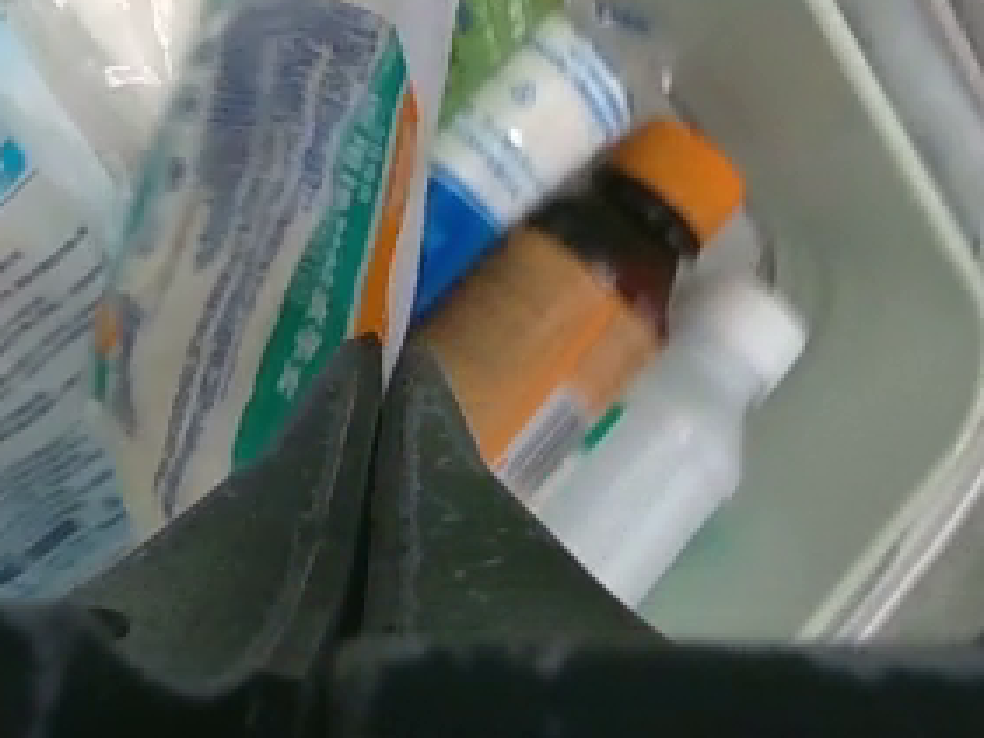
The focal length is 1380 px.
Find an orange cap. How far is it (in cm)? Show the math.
Location: (667, 155)
Endpoints: (635, 133), (735, 216)
Apparent size = sqrt((735 - 635)^2 + (216 - 133)^2) = 130 px
Physical size: about 2.9 cm
Distance from the camera = focal length * physical size / apparent size = 1380 * 2.9 / 130 = 30.8 cm
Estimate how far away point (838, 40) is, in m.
0.26
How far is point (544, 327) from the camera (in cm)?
27.9
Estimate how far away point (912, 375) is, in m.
0.32
